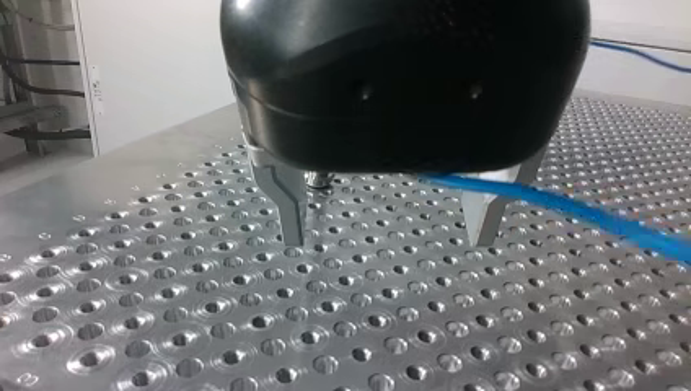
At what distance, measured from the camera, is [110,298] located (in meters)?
0.189

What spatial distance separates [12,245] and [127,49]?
139.6cm

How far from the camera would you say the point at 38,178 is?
1.704 m

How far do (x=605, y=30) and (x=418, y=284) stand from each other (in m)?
1.115

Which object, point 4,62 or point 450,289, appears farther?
point 4,62

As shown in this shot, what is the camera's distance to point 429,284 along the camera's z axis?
0.221 metres

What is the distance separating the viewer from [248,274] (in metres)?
0.213

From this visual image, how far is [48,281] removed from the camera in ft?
0.640

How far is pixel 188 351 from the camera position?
6.69 inches

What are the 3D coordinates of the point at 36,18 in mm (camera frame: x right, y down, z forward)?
(-1070, -655, 1683)

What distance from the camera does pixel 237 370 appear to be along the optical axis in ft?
0.538

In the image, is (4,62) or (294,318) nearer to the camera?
(294,318)

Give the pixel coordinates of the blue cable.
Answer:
(572, 210)

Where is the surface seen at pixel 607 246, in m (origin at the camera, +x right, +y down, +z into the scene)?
(0.139, 0.019, 0.270)

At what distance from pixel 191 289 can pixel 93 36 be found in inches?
60.14

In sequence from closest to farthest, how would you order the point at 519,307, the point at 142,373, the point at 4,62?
the point at 142,373, the point at 519,307, the point at 4,62

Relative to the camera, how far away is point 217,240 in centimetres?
23.5

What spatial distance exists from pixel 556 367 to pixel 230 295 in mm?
127
